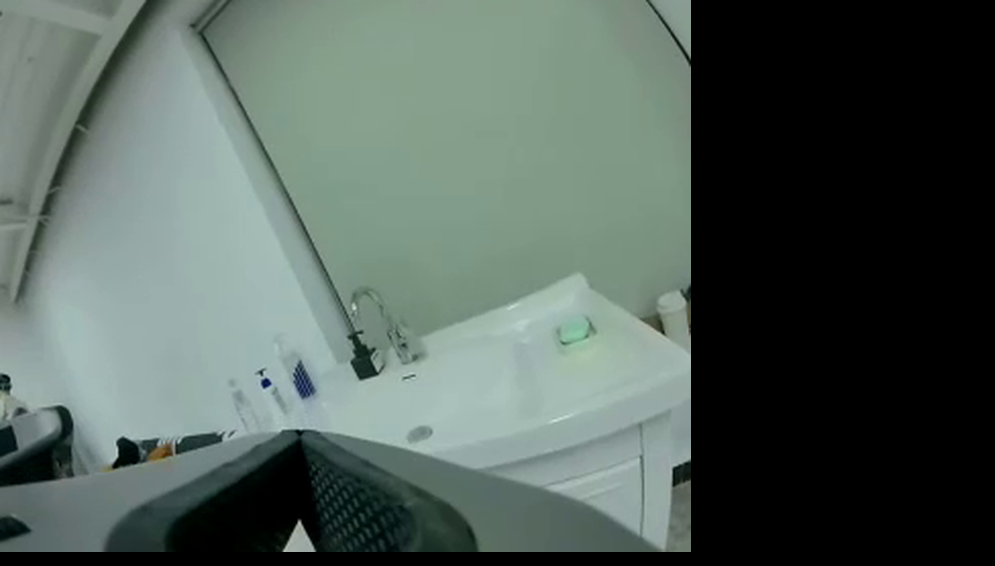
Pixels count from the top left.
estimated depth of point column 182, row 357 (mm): 1379
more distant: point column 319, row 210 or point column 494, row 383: point column 319, row 210
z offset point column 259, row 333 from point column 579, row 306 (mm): 509
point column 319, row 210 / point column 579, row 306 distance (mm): 900
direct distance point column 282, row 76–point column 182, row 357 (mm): 1382
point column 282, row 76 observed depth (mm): 1121
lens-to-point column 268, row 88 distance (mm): 1154
